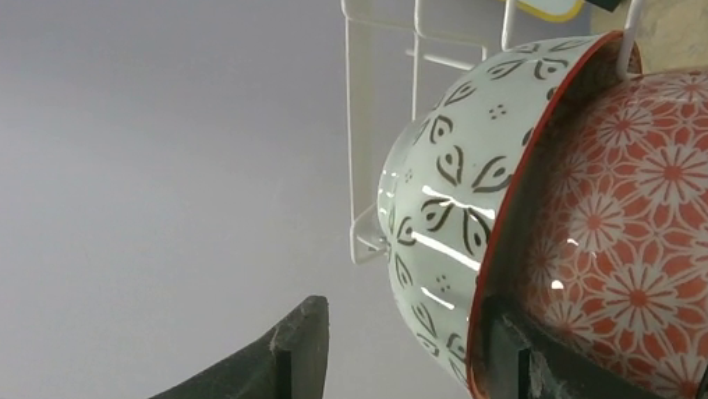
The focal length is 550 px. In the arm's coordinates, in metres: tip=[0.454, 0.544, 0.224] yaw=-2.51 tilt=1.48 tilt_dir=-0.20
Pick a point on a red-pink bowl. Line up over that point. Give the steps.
Red-pink bowl: at (651, 228)
Spot straight below the gripper: (405, 306)
Offset right in the picture ≈ 0.050 m
Offset up in the picture ≈ 0.023 m
Picture right, in the arm's axes = (cos(yaw), sin(yaw)) = (cos(-2.51), sin(-2.51)) = (-0.807, -0.590)
Picture up, in the arm's axes = (-sin(yaw), cos(yaw)) = (0.590, -0.807)
Move = offset right × picture right + offset up × picture up = 0.050 × (-0.807, -0.590) + 0.023 × (0.590, -0.807) = (-0.027, -0.048) m
Goal = tip + move = (0.454, 0.544) + (-0.027, -0.048) = (0.427, 0.496) m
Distance to move = √((-0.027)² + (-0.048)²) = 0.055 m
Lined up before moving (within 0.02 m)? 0.055 ≥ 0.02, so no
